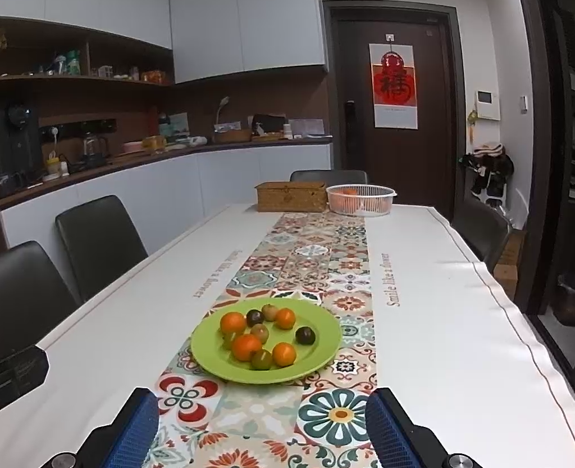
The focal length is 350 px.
Which is nearest the camera out of the spot at (452, 172) and the green plate at (319, 347)?
The green plate at (319, 347)
Find out if the woven box at (291, 197) is farther than 2 feet from the camera
Yep
how far away is the spot at (433, 194) from the camera in this shot
8.3 feet
how far between the green plate at (319, 347) and the woven box at (291, 197)
2.9 feet
From the white plastic basket at (361, 198), how far is the spot at (192, 189)?
4.4 feet
